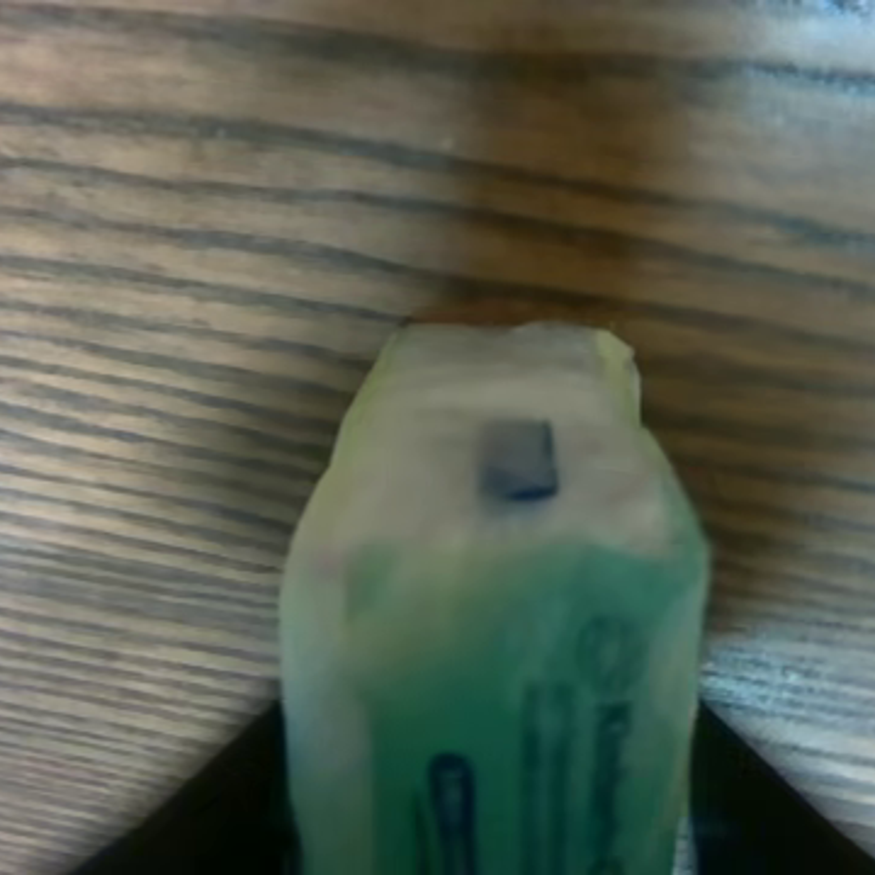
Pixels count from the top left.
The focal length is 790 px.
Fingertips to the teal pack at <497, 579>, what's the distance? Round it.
About 4 cm.
